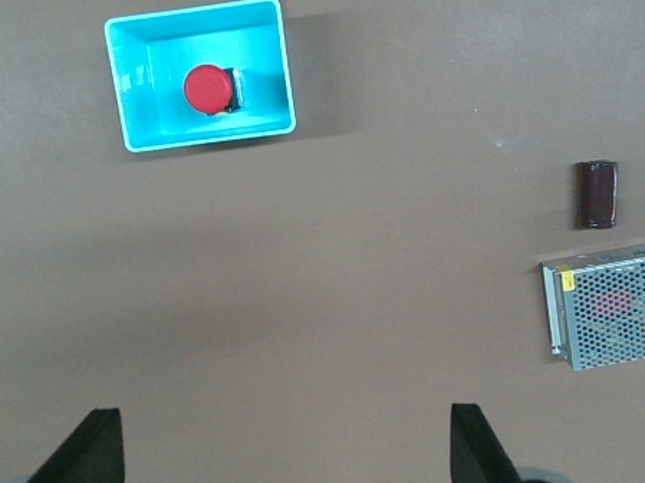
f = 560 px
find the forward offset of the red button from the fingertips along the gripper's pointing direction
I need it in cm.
29.3 centimeters
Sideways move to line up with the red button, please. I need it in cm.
left 8.5 centimeters
